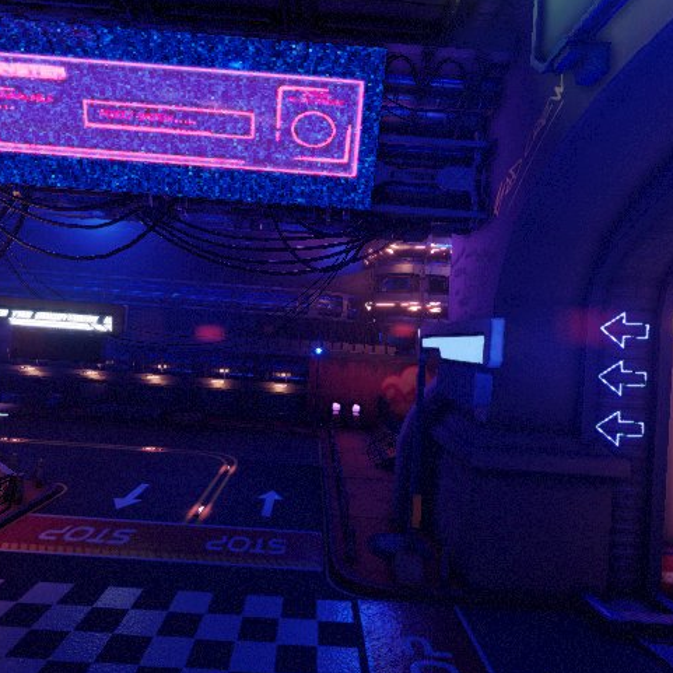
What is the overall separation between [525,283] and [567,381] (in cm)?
311

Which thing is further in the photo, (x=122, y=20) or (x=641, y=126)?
(x=122, y=20)

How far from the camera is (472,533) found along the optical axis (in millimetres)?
12660

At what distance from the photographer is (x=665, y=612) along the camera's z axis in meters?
12.4

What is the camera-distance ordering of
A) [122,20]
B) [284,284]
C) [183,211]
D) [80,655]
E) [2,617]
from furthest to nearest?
1. [284,284]
2. [183,211]
3. [122,20]
4. [2,617]
5. [80,655]

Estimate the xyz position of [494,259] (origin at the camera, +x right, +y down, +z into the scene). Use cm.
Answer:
(465, -229, 1344)

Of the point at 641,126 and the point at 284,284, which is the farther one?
the point at 284,284

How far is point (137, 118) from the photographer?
1265 centimetres

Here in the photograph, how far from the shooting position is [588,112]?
928 centimetres

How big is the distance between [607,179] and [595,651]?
1119 centimetres

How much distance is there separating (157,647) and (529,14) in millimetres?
18023

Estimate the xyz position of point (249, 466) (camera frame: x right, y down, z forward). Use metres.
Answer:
(-4.62, 6.85, 23.51)

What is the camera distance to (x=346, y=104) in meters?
12.7

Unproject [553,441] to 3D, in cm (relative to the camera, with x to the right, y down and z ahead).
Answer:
(615, 298, 1304)

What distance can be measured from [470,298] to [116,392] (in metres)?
30.9

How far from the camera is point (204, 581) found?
40.4 feet

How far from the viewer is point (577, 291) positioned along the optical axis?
1321 centimetres

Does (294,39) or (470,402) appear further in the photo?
(294,39)

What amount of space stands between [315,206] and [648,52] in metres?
8.34

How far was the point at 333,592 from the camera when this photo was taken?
12.3 meters

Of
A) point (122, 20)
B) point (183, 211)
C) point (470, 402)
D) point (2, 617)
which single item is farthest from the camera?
point (183, 211)

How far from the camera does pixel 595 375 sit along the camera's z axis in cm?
1305

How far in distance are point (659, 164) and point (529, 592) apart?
11465 millimetres
